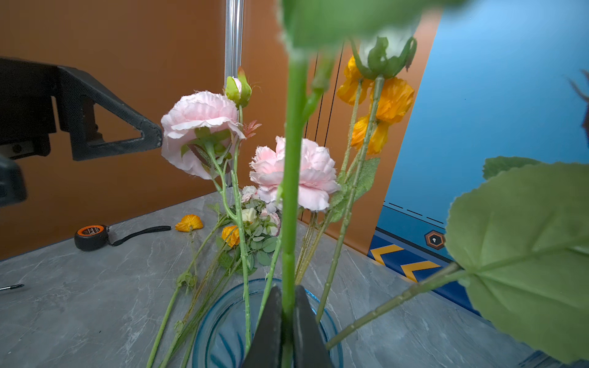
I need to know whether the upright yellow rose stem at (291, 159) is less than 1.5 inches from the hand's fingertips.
No
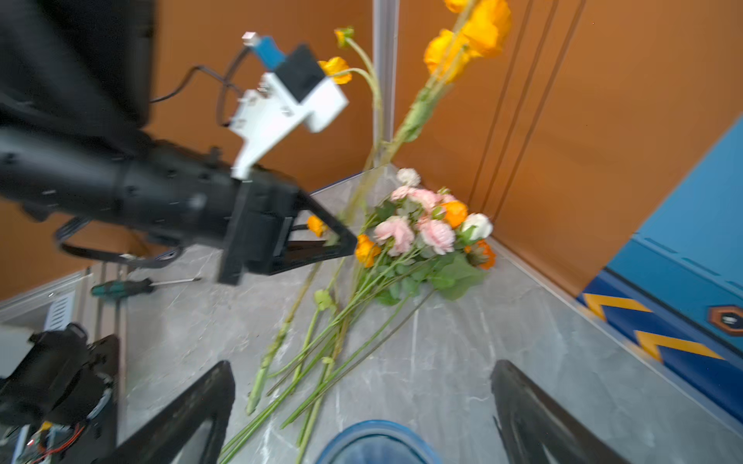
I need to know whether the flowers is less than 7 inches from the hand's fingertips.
No
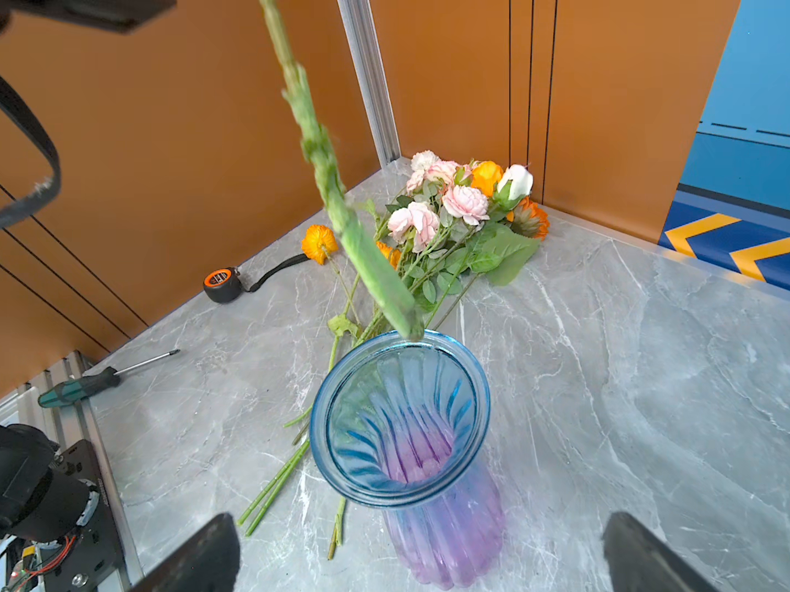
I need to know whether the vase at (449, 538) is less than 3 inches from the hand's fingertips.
No
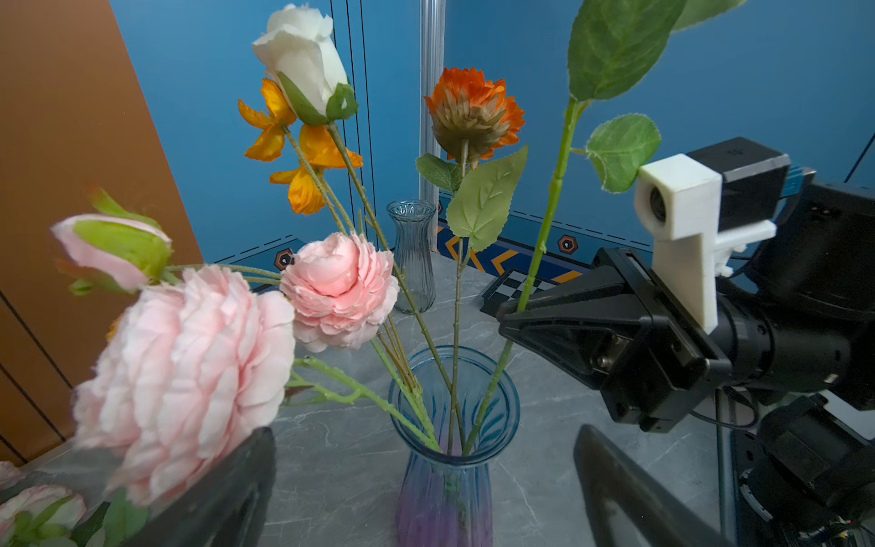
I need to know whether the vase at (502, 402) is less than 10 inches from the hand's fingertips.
Yes
